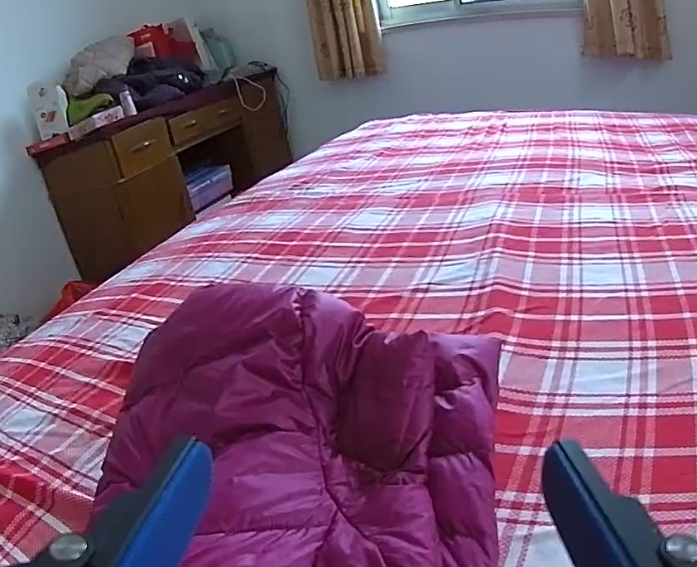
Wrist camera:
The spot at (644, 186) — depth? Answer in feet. Around 2.2 feet.
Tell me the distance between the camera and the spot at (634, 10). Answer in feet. Around 5.0 feet.
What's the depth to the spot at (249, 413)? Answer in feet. Around 0.8 feet.
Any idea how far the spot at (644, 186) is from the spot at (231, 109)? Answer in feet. Around 6.4 feet.
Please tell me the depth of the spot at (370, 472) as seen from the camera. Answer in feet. Around 0.7 feet.
